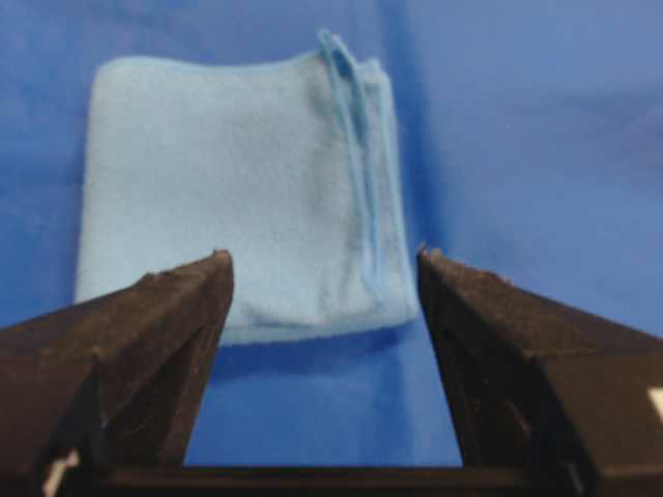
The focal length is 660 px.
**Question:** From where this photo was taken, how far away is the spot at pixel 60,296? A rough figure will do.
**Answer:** 0.31 m

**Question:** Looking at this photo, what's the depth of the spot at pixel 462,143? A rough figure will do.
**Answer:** 0.34 m

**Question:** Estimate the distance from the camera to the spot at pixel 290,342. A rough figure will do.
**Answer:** 0.30 m

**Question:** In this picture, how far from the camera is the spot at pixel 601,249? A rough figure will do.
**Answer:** 0.32 m

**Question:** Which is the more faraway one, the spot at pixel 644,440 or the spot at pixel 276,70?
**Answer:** the spot at pixel 276,70

